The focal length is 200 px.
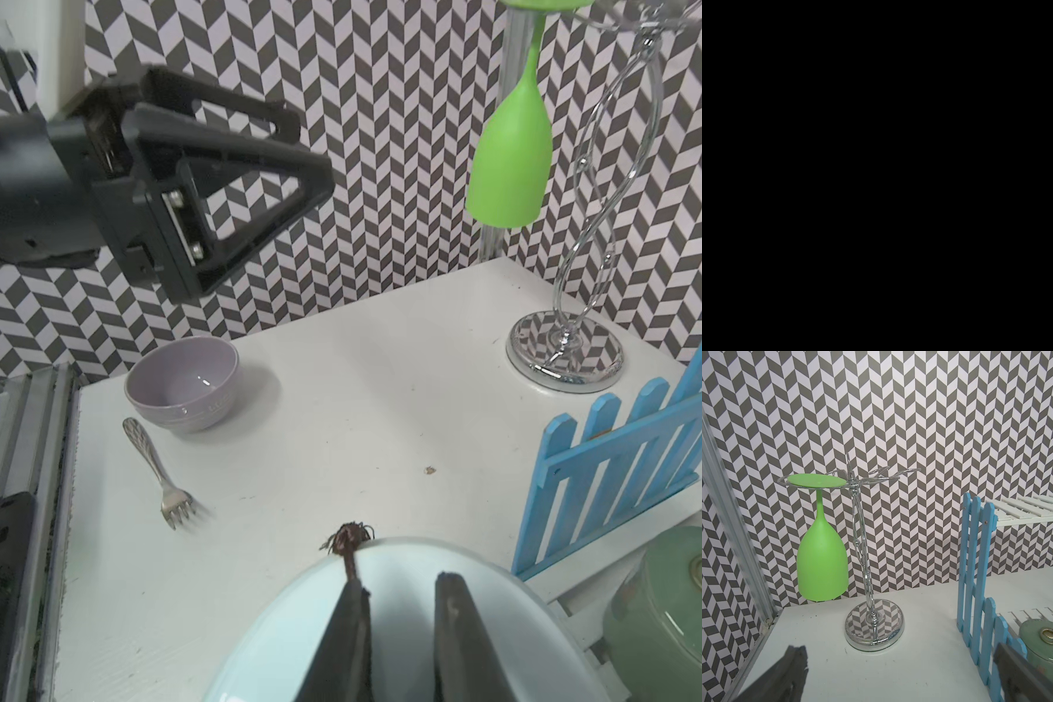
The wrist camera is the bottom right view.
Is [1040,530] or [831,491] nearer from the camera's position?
[831,491]

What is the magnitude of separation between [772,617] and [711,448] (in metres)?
0.414

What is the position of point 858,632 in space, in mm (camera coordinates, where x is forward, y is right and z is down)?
(434, -40, 226)

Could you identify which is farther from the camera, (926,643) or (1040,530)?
(1040,530)

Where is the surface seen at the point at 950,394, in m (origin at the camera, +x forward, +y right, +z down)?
(0.455, 0.170, -0.281)

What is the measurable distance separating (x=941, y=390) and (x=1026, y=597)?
537 millimetres

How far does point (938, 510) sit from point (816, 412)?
36.7cm

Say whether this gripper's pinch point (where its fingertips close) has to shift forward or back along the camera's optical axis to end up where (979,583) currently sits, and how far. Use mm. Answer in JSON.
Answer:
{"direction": "forward", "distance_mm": 214}

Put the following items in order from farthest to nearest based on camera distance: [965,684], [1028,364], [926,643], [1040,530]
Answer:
[1040,530] > [1028,364] > [926,643] > [965,684]

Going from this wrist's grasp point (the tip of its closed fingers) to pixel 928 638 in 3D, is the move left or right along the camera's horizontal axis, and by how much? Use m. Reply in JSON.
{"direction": "right", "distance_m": 0.109}

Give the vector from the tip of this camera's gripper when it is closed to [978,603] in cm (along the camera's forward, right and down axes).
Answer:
(22.3, 16.5, 6.6)

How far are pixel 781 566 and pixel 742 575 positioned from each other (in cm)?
9.0

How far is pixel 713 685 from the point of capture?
391 mm

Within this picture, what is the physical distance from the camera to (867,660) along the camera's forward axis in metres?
0.392

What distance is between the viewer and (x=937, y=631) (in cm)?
43.3

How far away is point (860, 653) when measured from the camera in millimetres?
410

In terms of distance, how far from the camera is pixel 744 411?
0.447 meters

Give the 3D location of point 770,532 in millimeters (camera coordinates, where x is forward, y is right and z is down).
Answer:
(529, -273, 18)

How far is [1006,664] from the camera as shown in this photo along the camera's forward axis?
7.2cm

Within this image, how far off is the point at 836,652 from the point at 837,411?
0.494 metres

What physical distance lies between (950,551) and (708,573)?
59.2 centimetres

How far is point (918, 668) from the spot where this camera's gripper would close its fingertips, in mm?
347

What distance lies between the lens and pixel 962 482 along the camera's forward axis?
521mm

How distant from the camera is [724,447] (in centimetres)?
46.0

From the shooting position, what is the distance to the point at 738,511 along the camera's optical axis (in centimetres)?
49.5

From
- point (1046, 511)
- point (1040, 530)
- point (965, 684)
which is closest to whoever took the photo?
point (1046, 511)

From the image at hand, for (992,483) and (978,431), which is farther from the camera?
(992,483)
